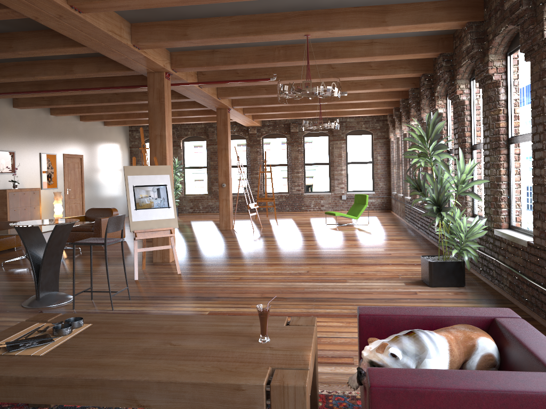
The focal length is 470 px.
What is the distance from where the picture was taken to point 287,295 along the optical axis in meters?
5.40

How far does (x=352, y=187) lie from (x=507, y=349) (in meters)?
14.4

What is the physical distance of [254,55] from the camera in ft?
24.2

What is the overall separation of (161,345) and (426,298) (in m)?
3.57

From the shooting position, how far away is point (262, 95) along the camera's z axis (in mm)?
10329

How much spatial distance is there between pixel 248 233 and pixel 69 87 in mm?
4989

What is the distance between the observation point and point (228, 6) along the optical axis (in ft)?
18.3

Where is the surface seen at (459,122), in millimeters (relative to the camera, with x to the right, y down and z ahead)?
(2754, -892, 6961)

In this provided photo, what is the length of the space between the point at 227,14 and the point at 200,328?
14.3 feet

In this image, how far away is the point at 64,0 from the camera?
462 cm

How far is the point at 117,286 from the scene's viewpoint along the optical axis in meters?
6.06

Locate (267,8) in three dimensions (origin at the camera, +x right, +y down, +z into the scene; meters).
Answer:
(-0.07, -2.10, 5.68)

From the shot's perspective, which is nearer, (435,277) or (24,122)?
(435,277)

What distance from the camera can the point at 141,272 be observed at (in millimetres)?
6933

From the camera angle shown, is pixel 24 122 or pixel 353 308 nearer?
pixel 353 308

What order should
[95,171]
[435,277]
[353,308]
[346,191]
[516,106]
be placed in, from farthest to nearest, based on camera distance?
[346,191], [95,171], [435,277], [516,106], [353,308]

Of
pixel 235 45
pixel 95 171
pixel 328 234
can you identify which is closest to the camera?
pixel 235 45

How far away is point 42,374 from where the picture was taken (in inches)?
80.6

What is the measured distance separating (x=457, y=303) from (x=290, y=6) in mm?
3841

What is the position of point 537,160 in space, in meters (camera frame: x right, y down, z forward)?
(2.37, -0.20, 4.24)

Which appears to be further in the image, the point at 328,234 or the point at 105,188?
the point at 105,188

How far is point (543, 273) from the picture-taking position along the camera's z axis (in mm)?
4178

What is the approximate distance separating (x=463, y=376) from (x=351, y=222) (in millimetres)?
11208
